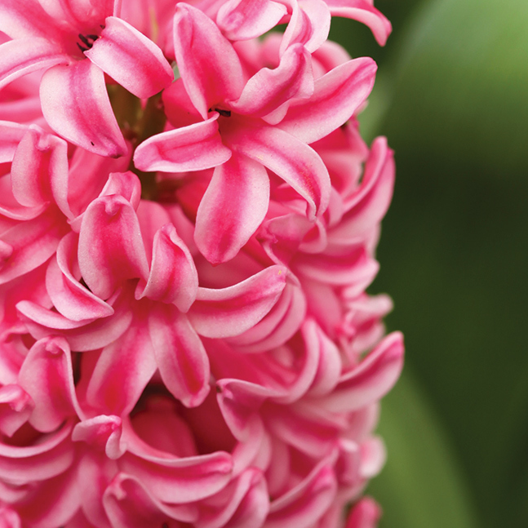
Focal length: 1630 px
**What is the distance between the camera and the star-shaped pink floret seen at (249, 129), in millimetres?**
The camera is 244 millimetres from the star-shaped pink floret seen at (249, 129).

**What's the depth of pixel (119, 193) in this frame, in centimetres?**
Around 23.9 centimetres.

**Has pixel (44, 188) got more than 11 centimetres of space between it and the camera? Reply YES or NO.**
YES

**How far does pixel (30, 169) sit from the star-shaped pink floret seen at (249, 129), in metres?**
Roughly 0.033 metres in a straight line.

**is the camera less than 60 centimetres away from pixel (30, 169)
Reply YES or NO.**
YES

